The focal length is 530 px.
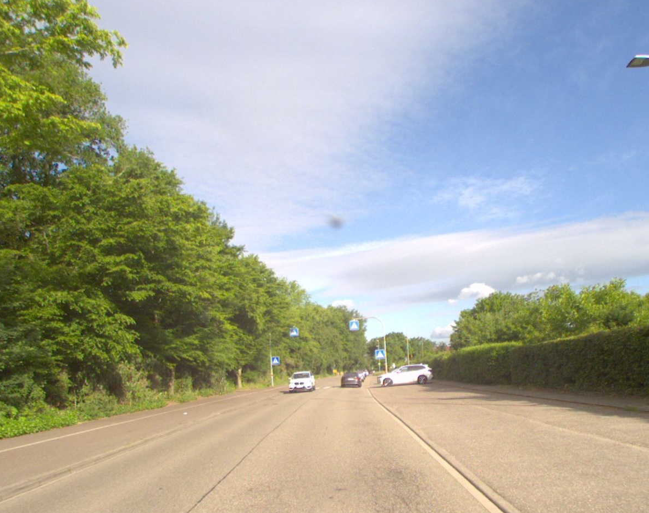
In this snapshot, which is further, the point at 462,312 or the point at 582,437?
the point at 462,312

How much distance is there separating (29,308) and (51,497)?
1395 centimetres

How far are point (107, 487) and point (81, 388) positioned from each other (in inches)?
623

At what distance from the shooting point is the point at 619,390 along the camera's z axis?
646 inches

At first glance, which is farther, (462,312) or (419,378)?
(462,312)

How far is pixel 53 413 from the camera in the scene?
1699cm

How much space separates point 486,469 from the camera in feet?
22.7

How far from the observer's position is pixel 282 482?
21.7 ft

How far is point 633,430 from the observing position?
922cm

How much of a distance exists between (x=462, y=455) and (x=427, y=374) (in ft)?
118

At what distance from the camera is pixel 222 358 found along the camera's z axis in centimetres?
3493

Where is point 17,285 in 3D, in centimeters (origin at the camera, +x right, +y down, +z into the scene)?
(-1042, 105, 1830)

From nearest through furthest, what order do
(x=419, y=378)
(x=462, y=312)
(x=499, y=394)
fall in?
(x=499, y=394)
(x=419, y=378)
(x=462, y=312)

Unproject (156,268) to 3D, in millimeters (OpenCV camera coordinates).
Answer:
(-7138, 601, 23099)

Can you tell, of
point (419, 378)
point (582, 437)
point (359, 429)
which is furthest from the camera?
point (419, 378)

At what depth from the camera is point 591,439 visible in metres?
8.66

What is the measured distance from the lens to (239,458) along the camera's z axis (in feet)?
28.8

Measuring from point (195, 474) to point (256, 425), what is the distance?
23.3 ft

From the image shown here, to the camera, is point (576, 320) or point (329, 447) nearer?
point (329, 447)

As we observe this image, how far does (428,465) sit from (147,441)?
8.22 meters

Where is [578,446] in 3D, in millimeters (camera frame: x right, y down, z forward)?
(4066, 2982, 8091)

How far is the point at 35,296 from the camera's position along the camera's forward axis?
18.2m

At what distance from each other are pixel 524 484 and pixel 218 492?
374 cm
